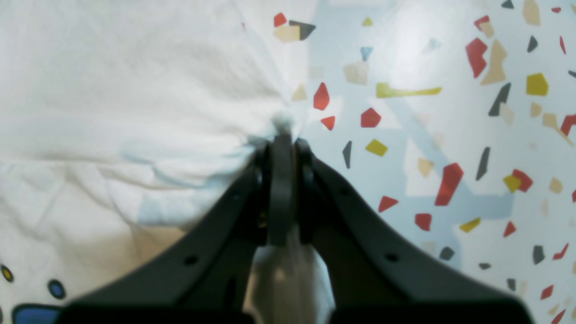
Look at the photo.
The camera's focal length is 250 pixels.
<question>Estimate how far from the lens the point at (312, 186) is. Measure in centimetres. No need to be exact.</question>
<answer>Approximately 9 cm</answer>
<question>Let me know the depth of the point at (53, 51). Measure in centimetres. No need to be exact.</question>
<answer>Approximately 11 cm</answer>
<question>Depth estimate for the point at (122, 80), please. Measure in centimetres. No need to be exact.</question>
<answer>Approximately 11 cm</answer>
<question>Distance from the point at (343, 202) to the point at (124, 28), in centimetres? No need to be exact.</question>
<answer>Approximately 12 cm</answer>
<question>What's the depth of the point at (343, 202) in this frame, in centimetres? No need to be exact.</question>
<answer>Approximately 8 cm</answer>
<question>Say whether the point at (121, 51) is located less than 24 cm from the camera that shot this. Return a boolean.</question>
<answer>True</answer>
